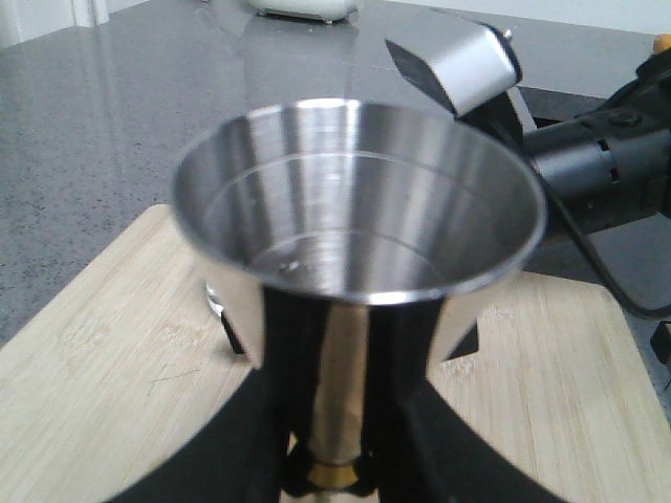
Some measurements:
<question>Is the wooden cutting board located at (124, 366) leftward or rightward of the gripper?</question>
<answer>left</answer>
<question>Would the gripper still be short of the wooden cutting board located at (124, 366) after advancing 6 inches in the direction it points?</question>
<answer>no</answer>
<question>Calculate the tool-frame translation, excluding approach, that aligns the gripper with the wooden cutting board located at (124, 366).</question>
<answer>left by 3.4 inches, down by 2.2 inches</answer>
